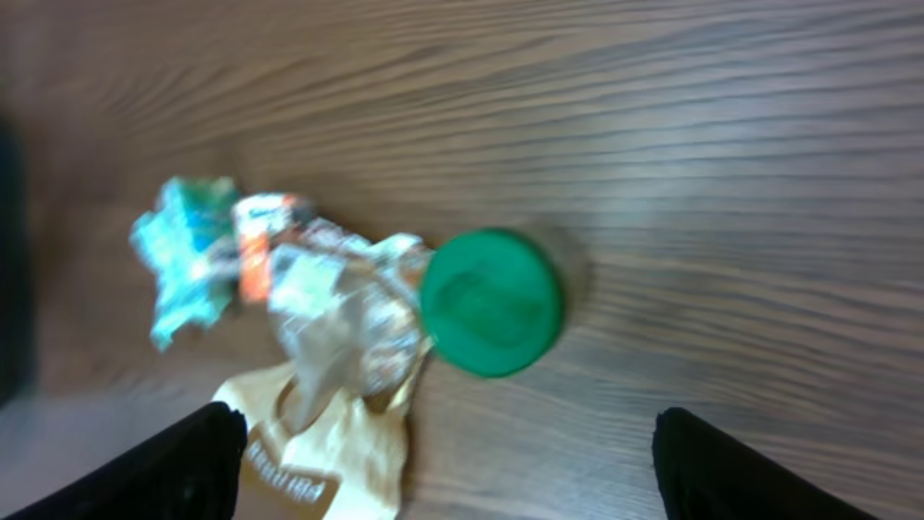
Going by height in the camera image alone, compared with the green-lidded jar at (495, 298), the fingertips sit lower.
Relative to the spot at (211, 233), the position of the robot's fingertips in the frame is lower.
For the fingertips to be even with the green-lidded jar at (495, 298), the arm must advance 10.5 centimetres.
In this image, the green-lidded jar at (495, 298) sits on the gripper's right.
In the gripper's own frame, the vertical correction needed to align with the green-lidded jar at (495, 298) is 2.9 centimetres down.
